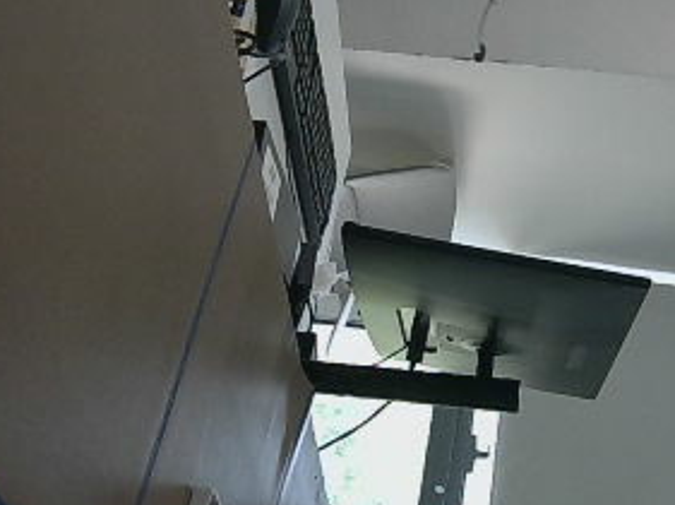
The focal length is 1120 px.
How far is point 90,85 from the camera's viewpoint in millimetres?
569

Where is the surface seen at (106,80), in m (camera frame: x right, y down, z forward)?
(-0.119, -0.089, 0.589)

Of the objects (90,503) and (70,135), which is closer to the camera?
(70,135)

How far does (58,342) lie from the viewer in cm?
56.0

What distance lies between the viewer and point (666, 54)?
2.430 m

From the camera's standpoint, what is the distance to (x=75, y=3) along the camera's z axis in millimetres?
540

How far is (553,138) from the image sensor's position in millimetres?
2637

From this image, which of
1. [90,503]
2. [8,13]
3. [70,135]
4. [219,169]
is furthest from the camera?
[219,169]

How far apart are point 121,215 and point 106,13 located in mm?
111

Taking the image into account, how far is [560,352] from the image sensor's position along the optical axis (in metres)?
1.327

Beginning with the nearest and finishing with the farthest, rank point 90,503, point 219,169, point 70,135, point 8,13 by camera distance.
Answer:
point 8,13
point 70,135
point 90,503
point 219,169

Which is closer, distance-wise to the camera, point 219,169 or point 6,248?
point 6,248

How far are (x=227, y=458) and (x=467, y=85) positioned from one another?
5.779 ft

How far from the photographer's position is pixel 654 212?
110.85 inches

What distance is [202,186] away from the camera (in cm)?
77.3

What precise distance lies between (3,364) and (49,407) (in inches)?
2.39

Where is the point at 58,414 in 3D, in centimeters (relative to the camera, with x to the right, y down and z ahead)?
(-14.0, 8.2, 56.9)

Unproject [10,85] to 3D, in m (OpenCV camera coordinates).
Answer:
(-0.139, -0.071, 0.486)

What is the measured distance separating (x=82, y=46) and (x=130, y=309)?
0.166 metres

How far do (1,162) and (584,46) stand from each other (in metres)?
2.136

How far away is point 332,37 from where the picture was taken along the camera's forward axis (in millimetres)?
1673

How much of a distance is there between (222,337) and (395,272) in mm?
378

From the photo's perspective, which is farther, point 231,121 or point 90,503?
point 231,121
